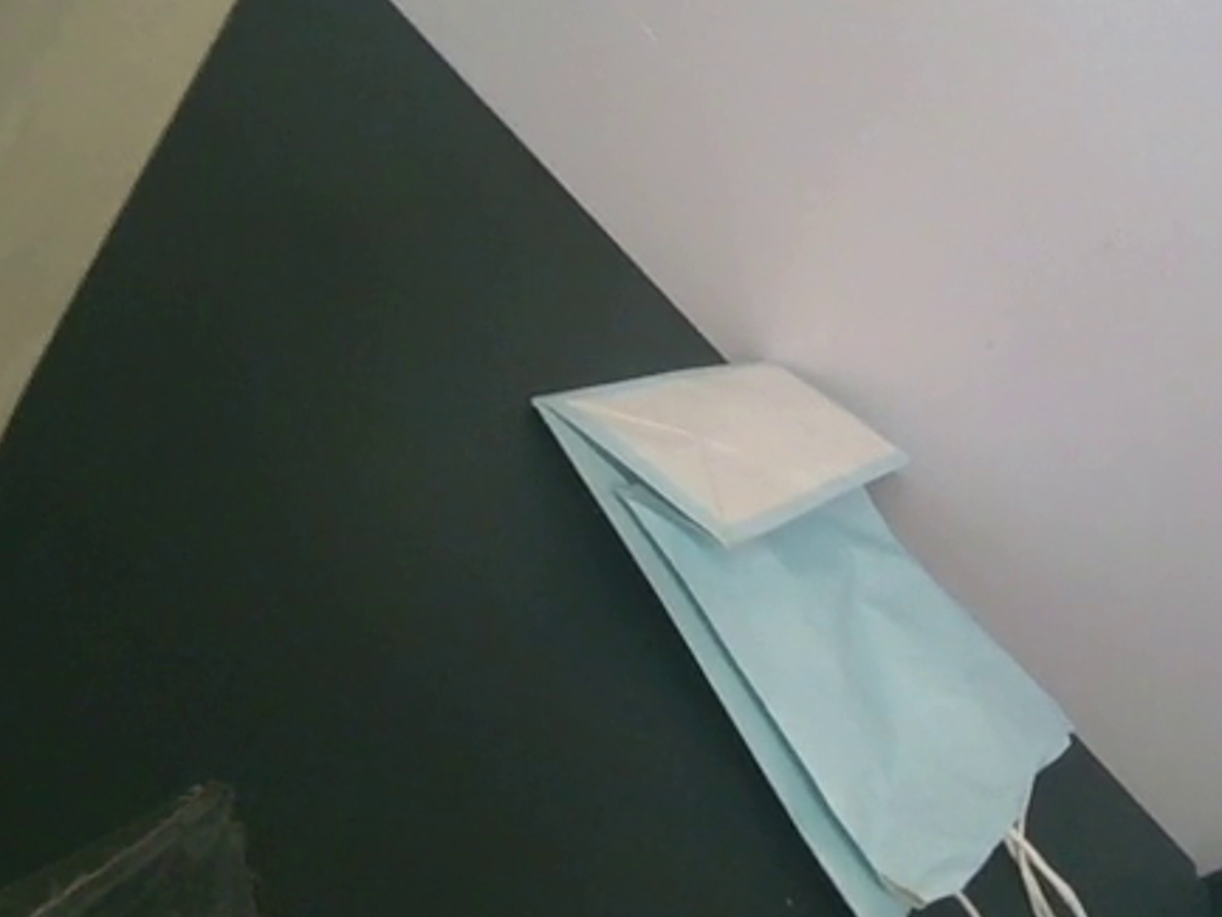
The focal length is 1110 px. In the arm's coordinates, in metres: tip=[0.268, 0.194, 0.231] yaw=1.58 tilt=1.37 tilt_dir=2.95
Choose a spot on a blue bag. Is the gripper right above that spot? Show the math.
Blue bag: at (802, 613)
Spot straight below the gripper: below the picture
Gap right in the picture ~ 0.213 m
Gap up in the picture ~ 0.276 m
Picture right, in the arm's axes = (cos(yaw), sin(yaw)) = (cos(1.58), sin(1.58)) = (-0.009, 1.000)
Picture up, in the arm's axes = (-sin(yaw), cos(yaw)) = (-1.000, -0.009)
Move = gap right * picture right + gap up * picture up = 0.213 * (-0.009, 1.000) + 0.276 * (-1.000, -0.009) = (-0.278, 0.211) m
New position = tip + move = (0.268, 0.194) + (-0.278, 0.211) = (-0.010, 0.405) m
Length of the move = sqrt((-0.278)**2 + 0.211**2) = 0.349 m
Lined up (within 0.02 m)? 0.349 >= 0.02, so no
